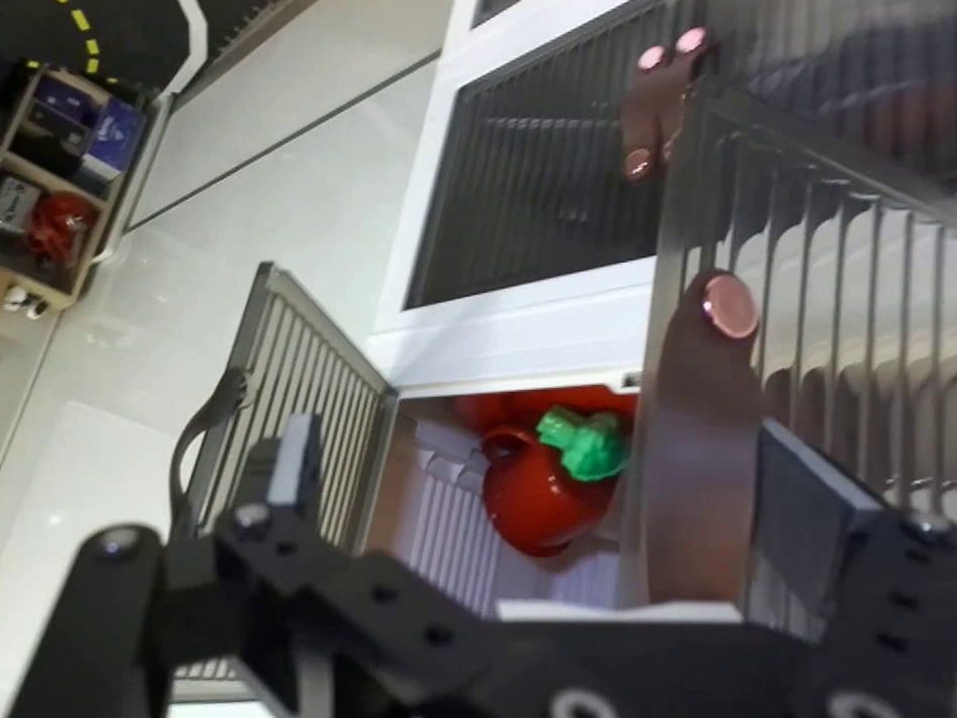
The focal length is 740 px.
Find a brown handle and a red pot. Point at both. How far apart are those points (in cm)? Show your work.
Brown handle: at (506, 434), depth ≈ 59.1 cm
Red pot: at (546, 508), depth ≈ 58.0 cm
Gap across the image ≈ 6.4 cm
Depth gap = 59.1 − 58.0 = 1.1 cm
Straight-line distance = √(gap across the image² + depth gap²) = √(6.4² + 1.1²) = 6.5 cm
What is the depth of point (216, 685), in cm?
36.0
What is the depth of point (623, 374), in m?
0.386
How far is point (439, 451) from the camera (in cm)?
61.6
